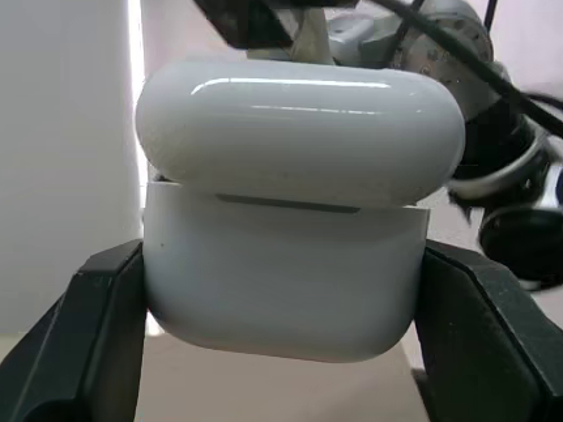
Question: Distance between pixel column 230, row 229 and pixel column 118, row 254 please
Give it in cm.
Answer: I get 2.1 cm.

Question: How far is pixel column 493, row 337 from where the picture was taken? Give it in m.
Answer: Looks like 0.070 m.

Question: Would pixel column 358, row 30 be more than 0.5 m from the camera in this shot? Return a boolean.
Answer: False

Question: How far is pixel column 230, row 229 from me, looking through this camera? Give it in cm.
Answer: Roughly 8.7 cm from the viewpoint.

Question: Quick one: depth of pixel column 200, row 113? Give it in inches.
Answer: Roughly 2.9 in from the viewpoint.

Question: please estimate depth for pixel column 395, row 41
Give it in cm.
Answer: Its depth is about 27.7 cm.

